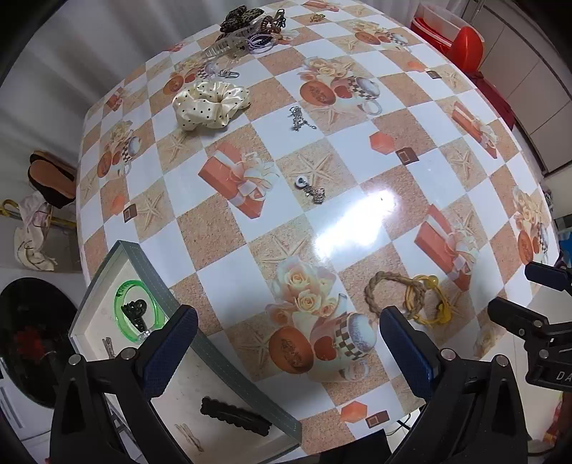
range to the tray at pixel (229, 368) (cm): 19.3
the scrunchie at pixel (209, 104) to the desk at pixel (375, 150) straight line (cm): 19.3
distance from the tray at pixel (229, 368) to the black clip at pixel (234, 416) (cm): 6.7
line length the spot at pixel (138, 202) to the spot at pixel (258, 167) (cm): 16.8
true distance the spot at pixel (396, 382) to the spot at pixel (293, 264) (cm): 17.4
